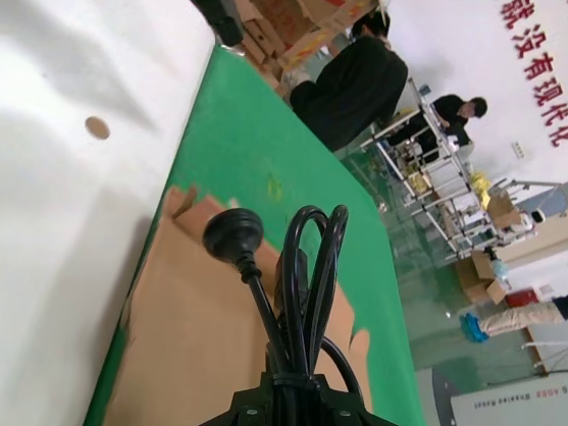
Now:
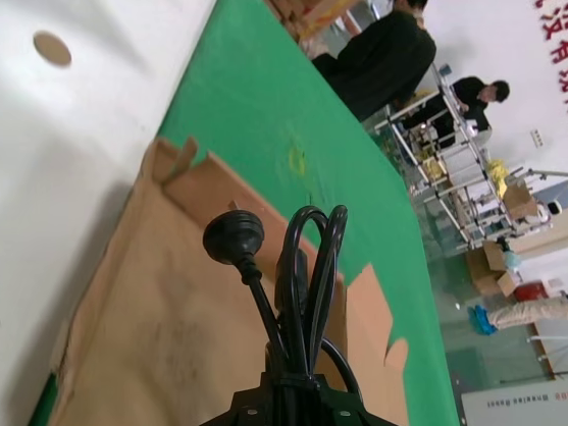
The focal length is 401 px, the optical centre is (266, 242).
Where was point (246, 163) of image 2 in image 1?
[233, 196]
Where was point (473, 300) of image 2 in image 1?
[465, 308]
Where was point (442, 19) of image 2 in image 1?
[418, 42]
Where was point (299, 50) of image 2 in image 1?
[277, 93]
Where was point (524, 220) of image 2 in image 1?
[510, 229]
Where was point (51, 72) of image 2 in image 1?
[97, 144]
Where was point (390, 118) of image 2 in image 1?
[374, 136]
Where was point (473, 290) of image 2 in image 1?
[464, 299]
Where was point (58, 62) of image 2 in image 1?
[102, 136]
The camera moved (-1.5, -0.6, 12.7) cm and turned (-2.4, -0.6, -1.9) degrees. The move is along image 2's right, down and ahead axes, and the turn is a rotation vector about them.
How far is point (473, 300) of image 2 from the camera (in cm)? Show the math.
Match in image 1: (465, 308)
Lens distortion: small
Corrected for the turn = (465, 308) rotated by (2.4, 0.6, 1.9) degrees = (467, 298)
Shift in x = 467 - 473 = -6 px, too small to triangulate
Estimated depth: about 457.4 cm
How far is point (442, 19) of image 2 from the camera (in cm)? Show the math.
Match in image 1: (418, 42)
Lens distortion: small
Corrected for the turn = (418, 42) rotated by (2.4, 0.6, 1.9) degrees = (433, 25)
Shift in x = 433 - 442 = -9 px, too small to triangulate
Estimated depth: about 451.0 cm
